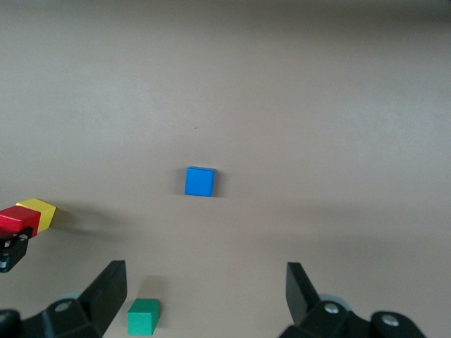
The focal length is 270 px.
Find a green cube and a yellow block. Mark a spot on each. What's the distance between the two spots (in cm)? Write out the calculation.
Green cube: pixel (143, 315), depth ≈ 52.8 cm
Yellow block: pixel (35, 204), depth ≈ 53.4 cm
Difference across the image ≈ 30.4 cm
Depth difference = 53.4 - 52.8 = 0.6 cm
Distance = √(difference across the image² + depth difference²) = √(30.4² + 0.6²) = 30.4 cm
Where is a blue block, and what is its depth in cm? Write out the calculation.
Location: (199, 182)
Edge pixels: (198, 195), (201, 167)
Apparent span = √((201 - 198)² + (195 - 167)²) = 28 px
True span ≈ 5.1 cm
Depth = focal length × true span / apparent span = 270 × 5.1 / 28 = 49.2 cm
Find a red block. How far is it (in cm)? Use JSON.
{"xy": [16, 217], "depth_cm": 45.0}
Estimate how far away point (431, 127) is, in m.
0.54
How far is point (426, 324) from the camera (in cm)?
57.3
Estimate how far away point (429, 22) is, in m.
0.52
